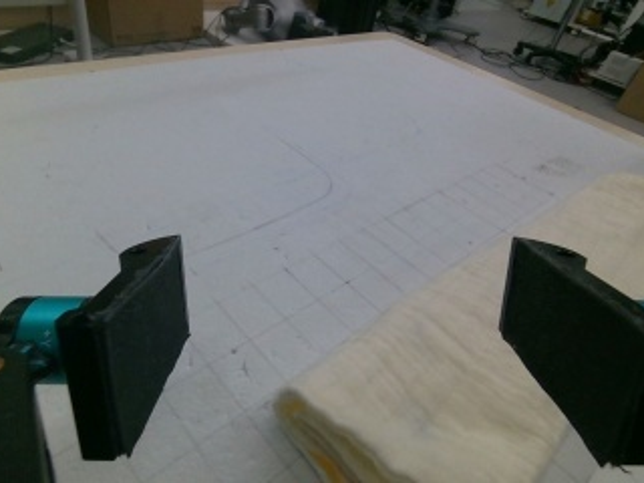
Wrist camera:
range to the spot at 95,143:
0.264 metres
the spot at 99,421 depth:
0.064 metres
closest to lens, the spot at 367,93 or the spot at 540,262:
the spot at 540,262
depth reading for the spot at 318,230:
0.242 metres
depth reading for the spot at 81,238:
0.201 metres
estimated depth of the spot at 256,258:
0.214 metres
